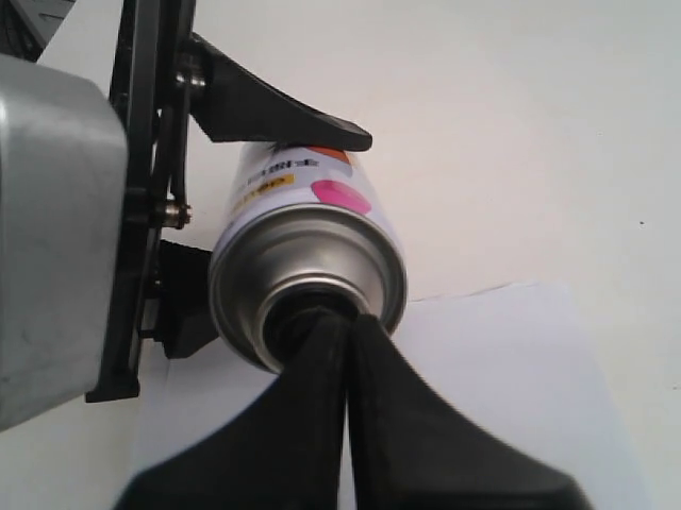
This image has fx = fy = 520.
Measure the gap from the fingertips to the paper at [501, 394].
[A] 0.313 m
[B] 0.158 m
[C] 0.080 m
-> [B] 0.158 m
